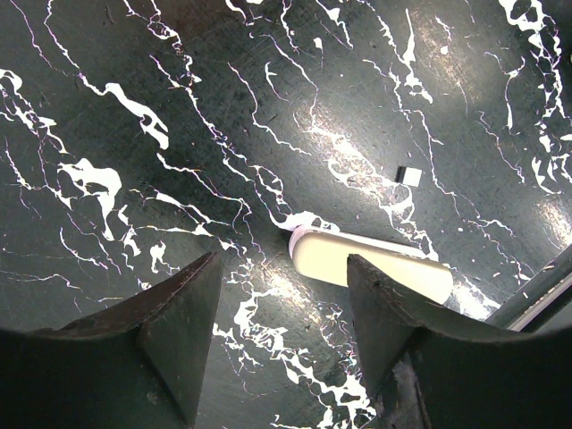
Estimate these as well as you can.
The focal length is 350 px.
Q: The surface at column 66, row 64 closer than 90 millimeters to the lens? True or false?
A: False.
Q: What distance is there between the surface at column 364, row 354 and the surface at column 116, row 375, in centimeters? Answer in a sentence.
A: The real-world distance between the surface at column 364, row 354 and the surface at column 116, row 375 is approximately 8.4 centimeters.
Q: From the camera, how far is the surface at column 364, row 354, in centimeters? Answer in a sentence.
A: In camera coordinates, the surface at column 364, row 354 has a depth of 12.0 centimeters.
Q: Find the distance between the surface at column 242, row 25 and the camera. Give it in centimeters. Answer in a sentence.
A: Looking through the camera, the surface at column 242, row 25 is about 22.3 centimeters away.
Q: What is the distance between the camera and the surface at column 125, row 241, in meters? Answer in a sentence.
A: Looking through the camera, the surface at column 125, row 241 is about 0.240 meters away.
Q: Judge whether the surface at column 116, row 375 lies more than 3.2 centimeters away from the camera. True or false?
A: True.
